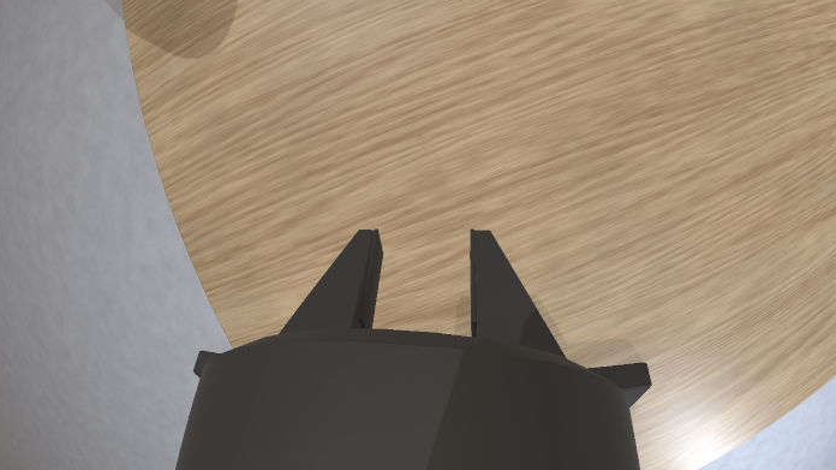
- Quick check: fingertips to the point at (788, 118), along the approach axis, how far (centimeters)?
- roughly 9.7 centimeters
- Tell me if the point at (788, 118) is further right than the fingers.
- yep
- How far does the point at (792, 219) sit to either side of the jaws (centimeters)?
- 21.2 centimeters to the right
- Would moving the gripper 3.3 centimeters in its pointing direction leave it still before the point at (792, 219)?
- yep
